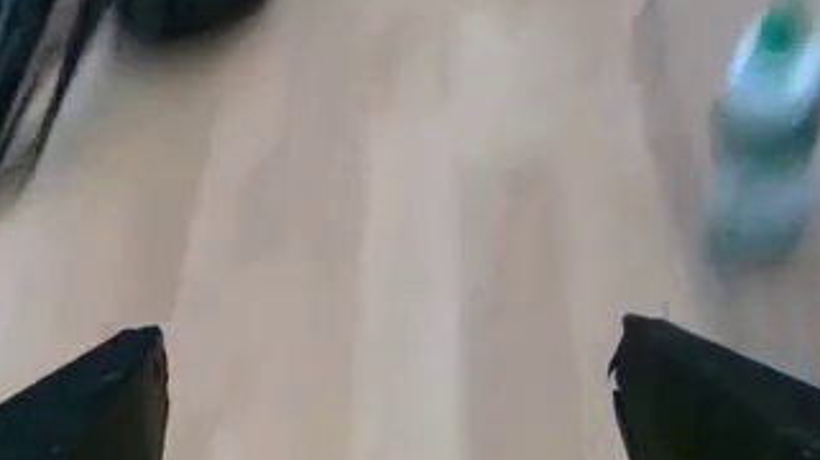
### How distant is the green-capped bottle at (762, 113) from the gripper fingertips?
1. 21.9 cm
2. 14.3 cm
1. 21.9 cm

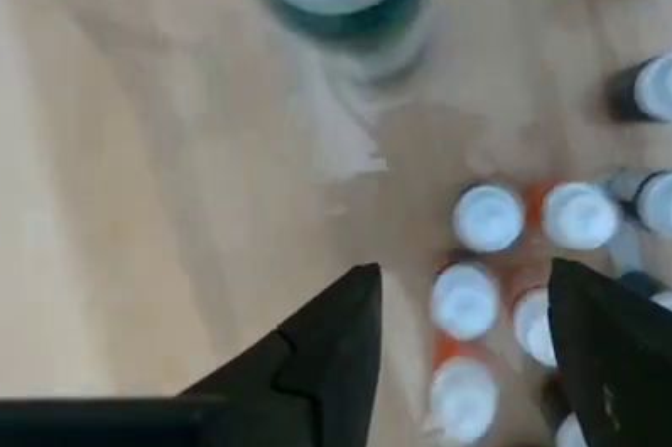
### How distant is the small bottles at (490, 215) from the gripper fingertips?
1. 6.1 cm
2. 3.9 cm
1. 6.1 cm

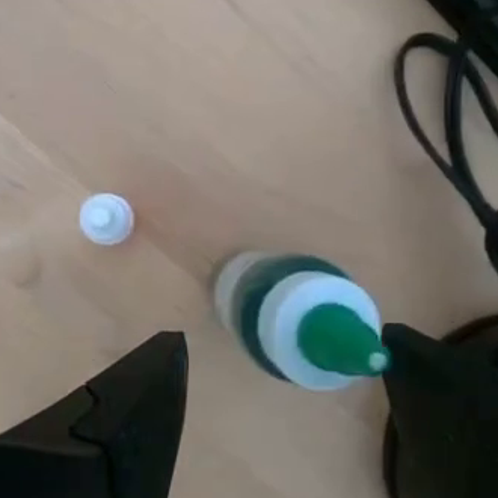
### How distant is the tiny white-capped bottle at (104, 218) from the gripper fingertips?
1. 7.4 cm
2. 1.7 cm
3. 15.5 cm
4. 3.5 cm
1. 7.4 cm

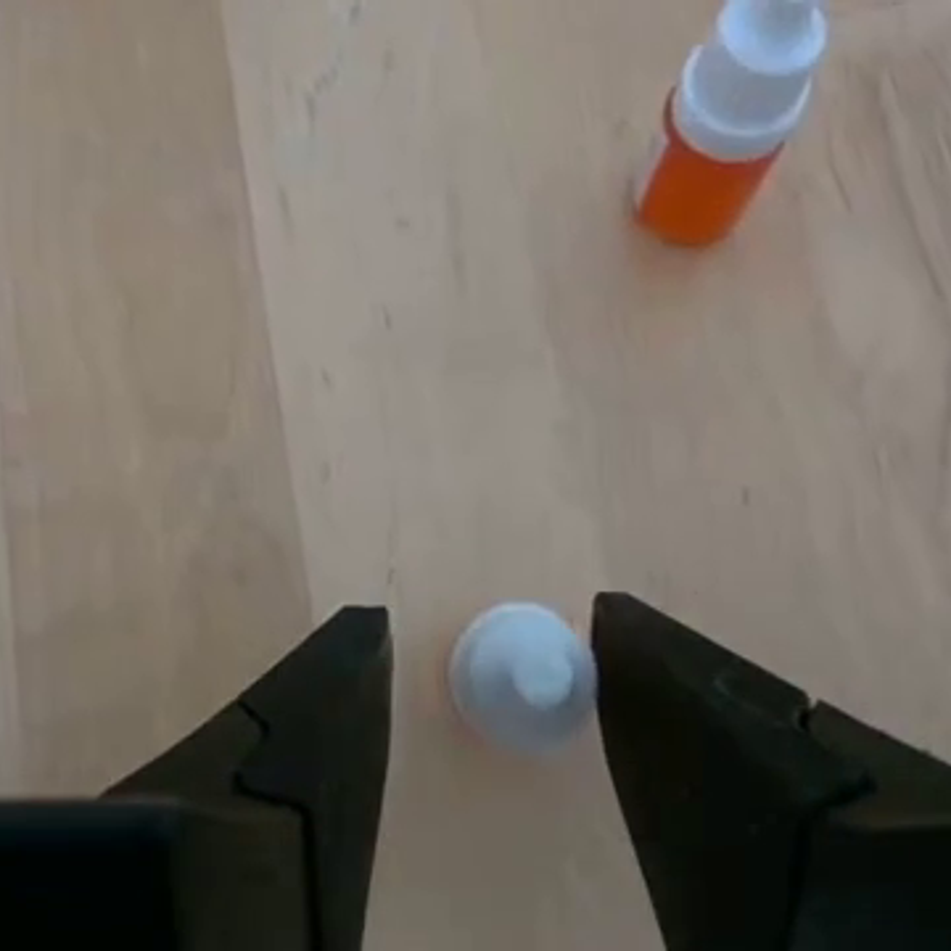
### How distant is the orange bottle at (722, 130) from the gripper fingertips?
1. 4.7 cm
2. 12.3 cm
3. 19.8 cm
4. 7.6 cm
4. 7.6 cm

